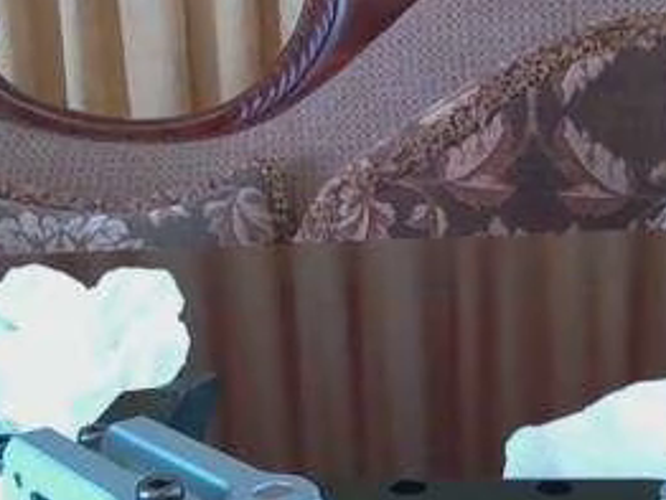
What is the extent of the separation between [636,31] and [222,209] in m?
0.641

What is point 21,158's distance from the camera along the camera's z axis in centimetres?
160.7

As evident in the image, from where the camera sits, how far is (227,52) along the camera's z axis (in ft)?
6.982

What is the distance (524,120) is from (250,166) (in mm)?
434

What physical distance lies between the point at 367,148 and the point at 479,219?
27.8 centimetres

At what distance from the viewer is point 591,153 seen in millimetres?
1309

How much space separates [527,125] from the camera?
1.328 m

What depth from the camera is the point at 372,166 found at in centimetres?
138.5

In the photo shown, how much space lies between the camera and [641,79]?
4.243ft

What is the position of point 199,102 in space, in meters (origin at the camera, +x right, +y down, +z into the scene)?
(-0.284, -0.322, 2.155)

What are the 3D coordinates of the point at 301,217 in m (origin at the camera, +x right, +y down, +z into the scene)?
(-0.045, -0.052, 1.507)

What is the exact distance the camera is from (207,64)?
2140 millimetres

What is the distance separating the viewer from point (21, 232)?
1.442m

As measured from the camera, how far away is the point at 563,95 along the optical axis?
1.316 m

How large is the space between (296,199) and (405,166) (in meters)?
0.212

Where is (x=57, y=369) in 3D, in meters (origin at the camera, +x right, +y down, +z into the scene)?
(-0.073, 0.031, 0.275)
